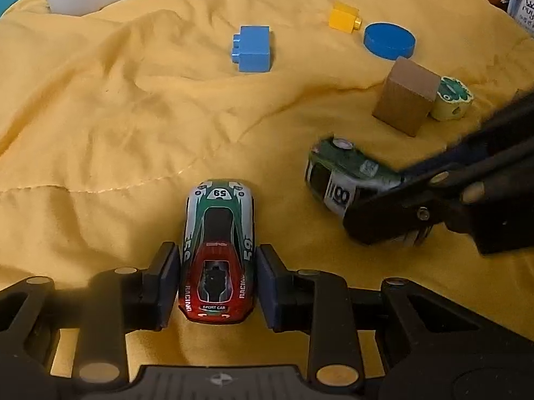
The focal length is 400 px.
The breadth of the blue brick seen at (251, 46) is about 2.3 cm.
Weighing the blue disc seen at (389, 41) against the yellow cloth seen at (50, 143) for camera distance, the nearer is the yellow cloth.
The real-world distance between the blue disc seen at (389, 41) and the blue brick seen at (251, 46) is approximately 10.4 cm.
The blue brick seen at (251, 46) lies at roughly 24.0 cm from the camera.
